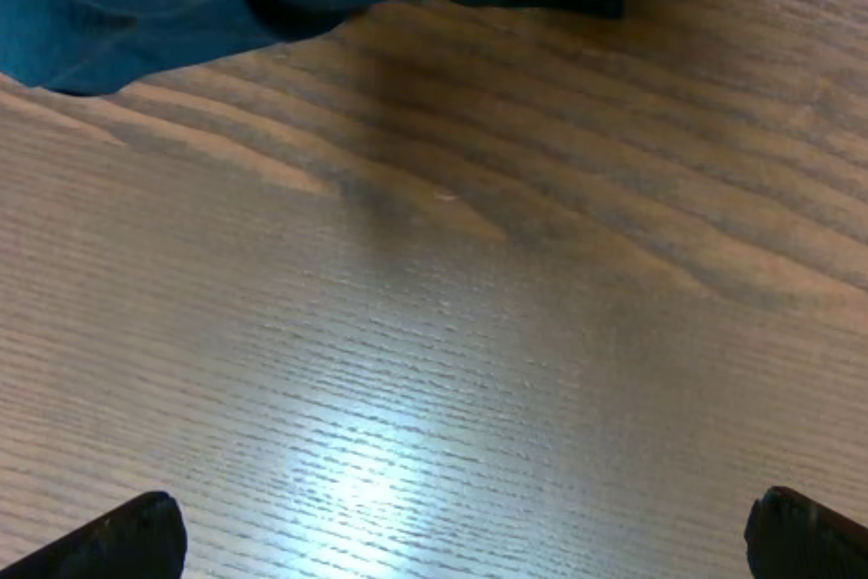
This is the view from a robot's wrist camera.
What left/right and up/down correction puts the navy garment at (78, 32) dead ahead of the jaws? I need it in m. Roughly is fine. Answer: left 0.07 m; up 0.07 m
Along the gripper's forward direction, how far do the fingertips have left to the navy garment? I need it in m. Roughly is fine. Answer: roughly 0.04 m
